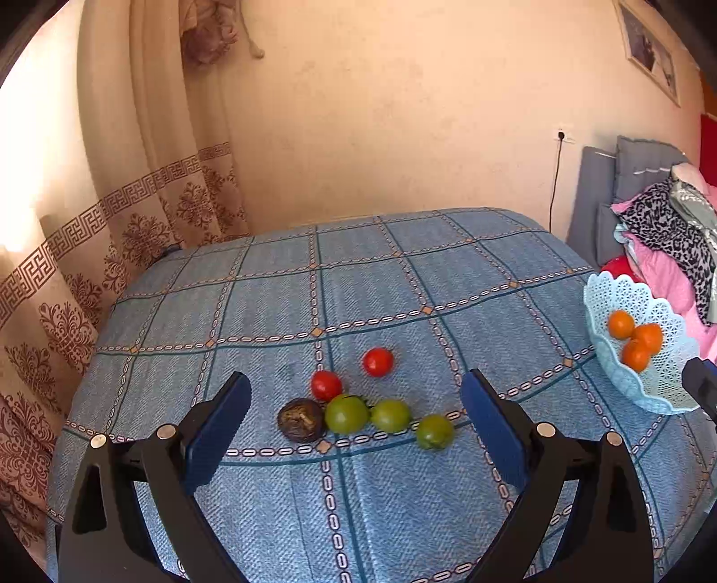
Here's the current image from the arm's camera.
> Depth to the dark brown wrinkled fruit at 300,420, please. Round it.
It's about 19 centimetres away.
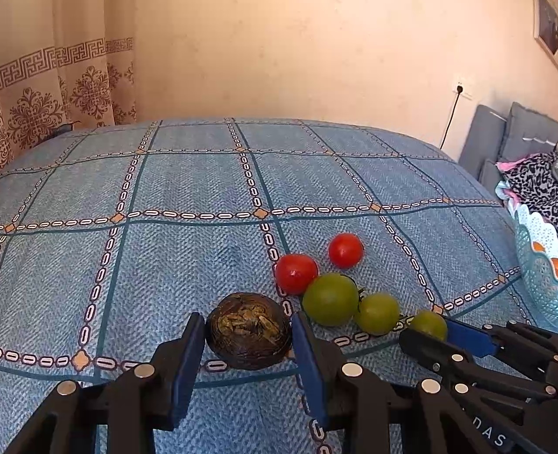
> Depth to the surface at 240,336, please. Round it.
It's about 11 centimetres away.
